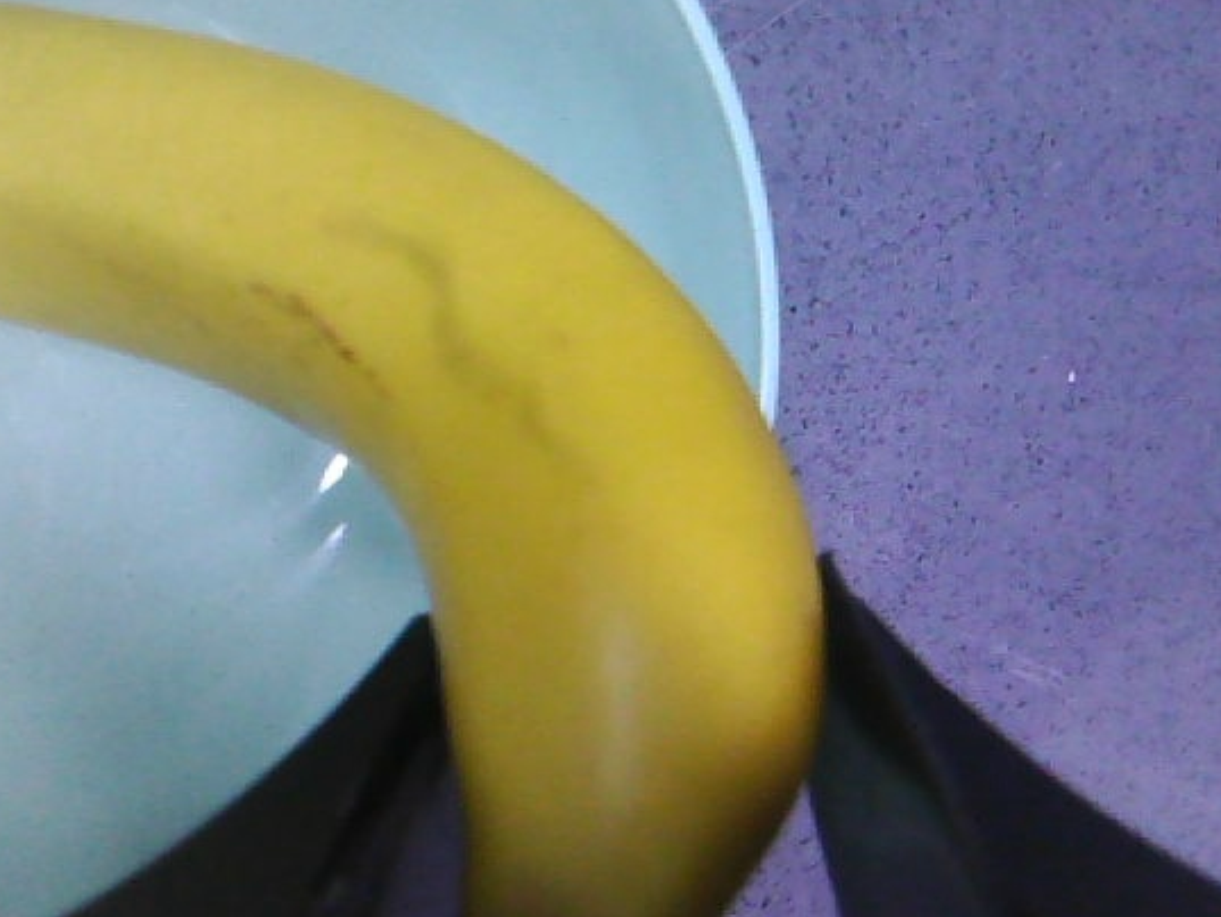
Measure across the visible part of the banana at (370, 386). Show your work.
True size ≈ 11.4 cm
Edges: (51, 11), (762, 846)
Size in the image = sqrt((762 - 51)^2 + (846 - 11)^2) = 1097 px
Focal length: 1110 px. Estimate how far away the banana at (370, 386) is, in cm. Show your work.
Distance from the camera = focal length * true size / size in the image = 1110 * 11.4 / 1097 = 11.5 cm
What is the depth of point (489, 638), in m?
0.098
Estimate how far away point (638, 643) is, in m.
0.093
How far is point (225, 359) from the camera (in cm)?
11.7
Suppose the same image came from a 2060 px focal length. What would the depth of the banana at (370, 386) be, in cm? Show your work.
Distance from the camera = focal length * true size / size in the image = 2060 * 11.4 / 1097 = 21.4 cm
